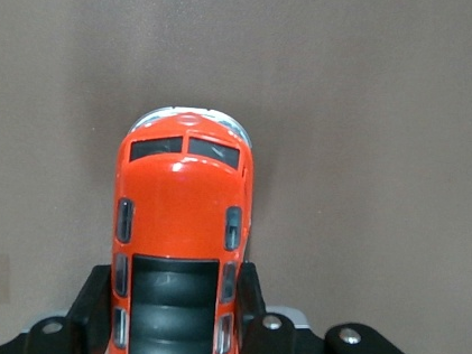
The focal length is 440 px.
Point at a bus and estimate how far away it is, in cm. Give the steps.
Pixel: (184, 160)
Endpoints: (113, 245), (245, 252)
Apparent size = √((245 − 113)² + (252 − 245)²) = 132 px
True size ≈ 4.3 cm
Distance from the camera = focal length × true size ÷ apparent size = 440 × 4.3 ÷ 132 = 14.3 cm
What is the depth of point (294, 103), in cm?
17.8
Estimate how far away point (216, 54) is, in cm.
17.5
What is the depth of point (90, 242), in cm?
18.5
